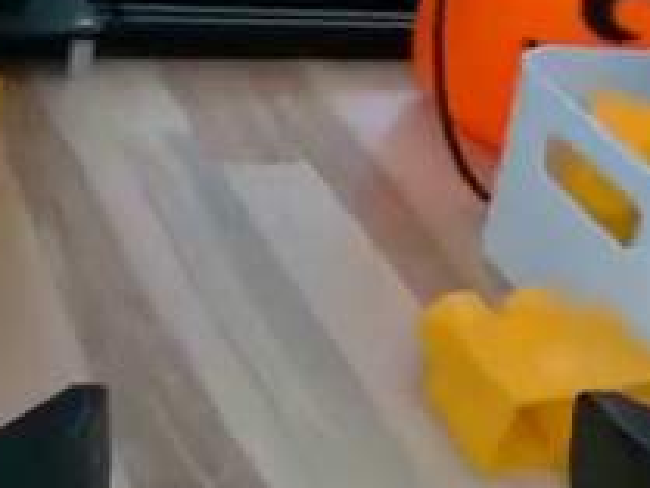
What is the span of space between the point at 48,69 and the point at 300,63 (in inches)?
5.47

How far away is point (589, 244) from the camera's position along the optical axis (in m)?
0.364

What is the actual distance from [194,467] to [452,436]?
0.087 m

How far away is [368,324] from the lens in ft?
1.205

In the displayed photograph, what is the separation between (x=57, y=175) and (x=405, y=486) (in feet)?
0.628

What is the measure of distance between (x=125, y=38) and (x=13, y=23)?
0.063m

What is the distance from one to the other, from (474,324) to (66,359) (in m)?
0.130

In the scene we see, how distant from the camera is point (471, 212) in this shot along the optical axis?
45.4 cm

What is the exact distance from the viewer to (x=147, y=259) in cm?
36.9

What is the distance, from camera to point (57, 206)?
384 millimetres

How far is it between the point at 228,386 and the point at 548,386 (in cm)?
9.9

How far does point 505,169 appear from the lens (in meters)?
0.409

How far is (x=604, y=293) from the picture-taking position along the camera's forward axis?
360mm

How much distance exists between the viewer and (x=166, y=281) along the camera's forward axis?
0.360 metres

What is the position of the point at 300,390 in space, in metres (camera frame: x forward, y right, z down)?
(0.329, -0.009, 0.047)

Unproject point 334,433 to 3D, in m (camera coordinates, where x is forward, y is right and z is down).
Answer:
(0.316, 0.002, 0.059)

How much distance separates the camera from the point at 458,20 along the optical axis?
0.473 metres

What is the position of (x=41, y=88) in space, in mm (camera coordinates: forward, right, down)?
(459, -130, -71)
